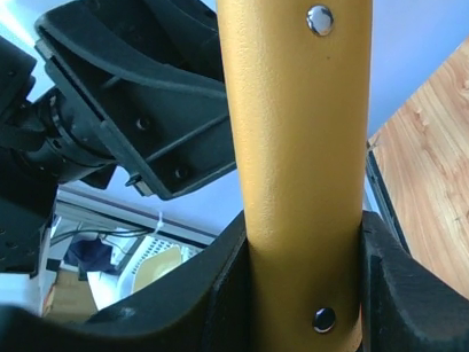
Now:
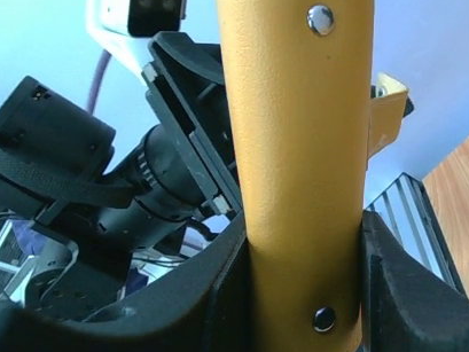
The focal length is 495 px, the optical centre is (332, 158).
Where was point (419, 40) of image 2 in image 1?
hidden
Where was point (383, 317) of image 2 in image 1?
on the gripper
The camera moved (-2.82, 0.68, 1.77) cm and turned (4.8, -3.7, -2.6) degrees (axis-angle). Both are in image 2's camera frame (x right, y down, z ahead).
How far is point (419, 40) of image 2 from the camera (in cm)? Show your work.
Match in image 1: hidden, so can't triangulate
Estimated depth ~ 61.7 cm
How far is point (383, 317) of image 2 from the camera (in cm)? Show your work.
Match in image 1: it moves with the camera, so can't triangulate
Estimated depth ~ 3.4 cm
